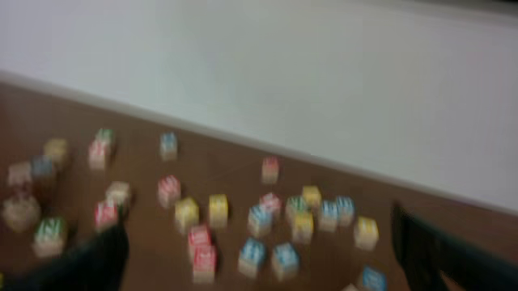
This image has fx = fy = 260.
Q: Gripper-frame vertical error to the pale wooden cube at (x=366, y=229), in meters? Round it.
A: 0.25 m down
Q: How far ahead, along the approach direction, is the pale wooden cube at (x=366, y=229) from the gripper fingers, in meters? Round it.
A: 0.29 m
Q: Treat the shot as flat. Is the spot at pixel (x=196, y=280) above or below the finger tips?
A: below
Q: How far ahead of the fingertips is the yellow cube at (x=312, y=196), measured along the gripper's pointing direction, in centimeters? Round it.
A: 35 cm
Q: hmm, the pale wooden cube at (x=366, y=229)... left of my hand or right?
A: right
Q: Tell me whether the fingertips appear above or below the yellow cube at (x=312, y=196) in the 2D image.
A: below
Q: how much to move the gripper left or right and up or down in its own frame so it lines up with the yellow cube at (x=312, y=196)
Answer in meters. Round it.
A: 0.10 m to the right, 0.23 m down
